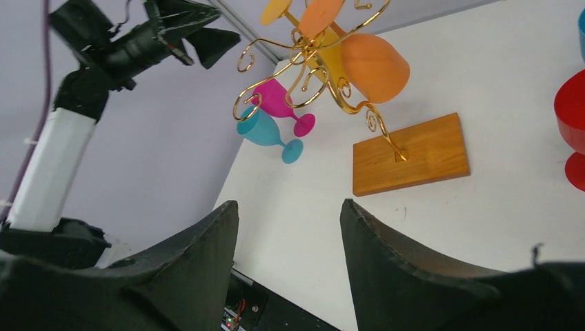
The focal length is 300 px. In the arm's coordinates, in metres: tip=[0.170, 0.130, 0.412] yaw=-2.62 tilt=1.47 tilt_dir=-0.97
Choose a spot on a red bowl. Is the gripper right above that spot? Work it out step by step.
Red bowl: at (569, 100)
Spot straight below the gripper: (480, 298)
Offset right in the picture ≈ 0.162 m
Offset up in the picture ≈ 0.152 m
Picture right, in the arm's axes = (cos(yaw), sin(yaw)) = (cos(-2.62), sin(-2.62)) = (-0.867, -0.498)
Picture up, in the arm's axes = (-sin(yaw), cos(yaw)) = (0.498, -0.867)
Move = offset right * picture right + offset up * picture up = 0.162 * (-0.867, -0.498) + 0.152 * (0.498, -0.867) = (-0.065, -0.212) m
New position = tip + move = (0.170, 0.130) + (-0.065, -0.212) = (0.105, -0.082) m
Length of the move = sqrt((-0.065)^2 + (-0.212)^2) = 0.222 m
Lined up (within 0.02 m)? 0.222 >= 0.02, so no
